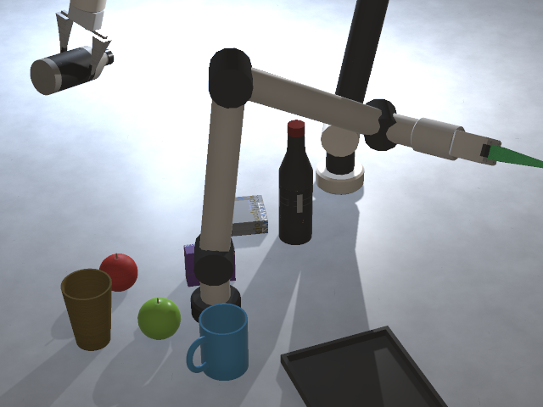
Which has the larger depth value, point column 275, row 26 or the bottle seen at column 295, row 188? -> point column 275, row 26
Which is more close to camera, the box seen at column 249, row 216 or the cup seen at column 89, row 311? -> the cup
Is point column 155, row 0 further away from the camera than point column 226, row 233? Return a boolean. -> true
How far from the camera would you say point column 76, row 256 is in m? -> 1.90 m
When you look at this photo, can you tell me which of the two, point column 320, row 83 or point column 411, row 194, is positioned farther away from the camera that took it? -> point column 320, row 83
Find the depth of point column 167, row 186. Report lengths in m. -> 2.09 m
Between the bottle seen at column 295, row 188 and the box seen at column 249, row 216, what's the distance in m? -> 0.13 m
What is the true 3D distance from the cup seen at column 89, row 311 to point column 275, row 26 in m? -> 1.23 m
